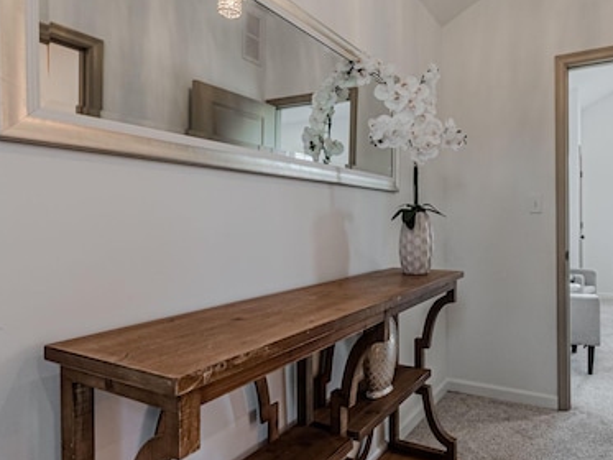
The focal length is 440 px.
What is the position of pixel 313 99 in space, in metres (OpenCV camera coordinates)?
(0.04, -0.47, 1.59)

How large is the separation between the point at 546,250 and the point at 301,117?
1724 mm

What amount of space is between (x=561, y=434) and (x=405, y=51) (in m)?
2.17

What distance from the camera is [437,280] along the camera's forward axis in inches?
65.4

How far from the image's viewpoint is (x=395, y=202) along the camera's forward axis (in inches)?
85.3

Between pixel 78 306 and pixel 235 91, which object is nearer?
pixel 78 306

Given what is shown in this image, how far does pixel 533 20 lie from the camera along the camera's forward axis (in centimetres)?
240

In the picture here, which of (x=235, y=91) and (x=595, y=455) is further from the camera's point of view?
(x=595, y=455)

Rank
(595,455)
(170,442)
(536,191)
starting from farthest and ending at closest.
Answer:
(536,191) > (595,455) > (170,442)

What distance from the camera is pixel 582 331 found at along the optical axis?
278 cm

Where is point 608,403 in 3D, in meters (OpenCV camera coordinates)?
(1.83, 1.05, 2.38)

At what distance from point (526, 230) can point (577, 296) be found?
0.84 meters

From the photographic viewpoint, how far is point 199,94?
3.94ft

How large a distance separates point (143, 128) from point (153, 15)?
27 centimetres

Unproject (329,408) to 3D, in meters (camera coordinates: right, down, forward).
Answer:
(0.09, 0.61, 1.52)

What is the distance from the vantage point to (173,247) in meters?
1.12

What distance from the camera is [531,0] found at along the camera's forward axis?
2405 millimetres

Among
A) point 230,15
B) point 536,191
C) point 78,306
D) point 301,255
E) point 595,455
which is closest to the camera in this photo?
point 78,306

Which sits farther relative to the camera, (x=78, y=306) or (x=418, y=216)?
(x=418, y=216)

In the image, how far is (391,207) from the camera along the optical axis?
2135mm

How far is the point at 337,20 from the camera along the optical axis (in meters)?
1.73

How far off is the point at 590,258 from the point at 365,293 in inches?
234

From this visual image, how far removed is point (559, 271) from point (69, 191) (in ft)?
7.82
